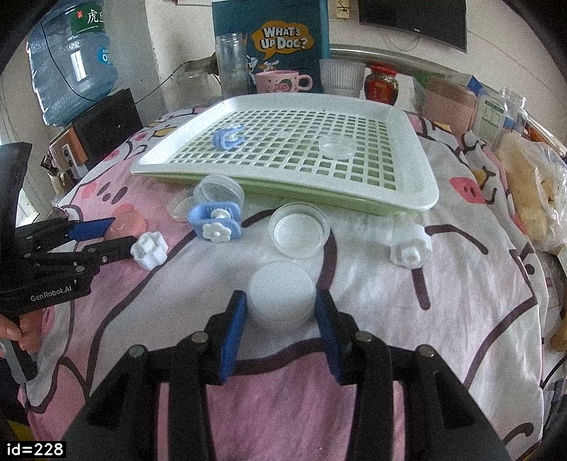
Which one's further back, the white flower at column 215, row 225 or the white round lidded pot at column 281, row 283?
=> white flower
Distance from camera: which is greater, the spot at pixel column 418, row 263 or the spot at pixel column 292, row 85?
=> spot at pixel column 292, row 85
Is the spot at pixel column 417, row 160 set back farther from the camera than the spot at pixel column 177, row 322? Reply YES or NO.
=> YES
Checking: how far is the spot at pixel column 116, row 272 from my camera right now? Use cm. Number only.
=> 13.8
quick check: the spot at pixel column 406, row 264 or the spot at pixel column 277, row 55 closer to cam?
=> spot at pixel column 406, row 264
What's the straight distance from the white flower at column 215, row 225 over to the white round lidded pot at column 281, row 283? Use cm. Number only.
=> 6.0
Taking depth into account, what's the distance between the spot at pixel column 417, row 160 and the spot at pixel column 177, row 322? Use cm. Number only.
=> 21.8
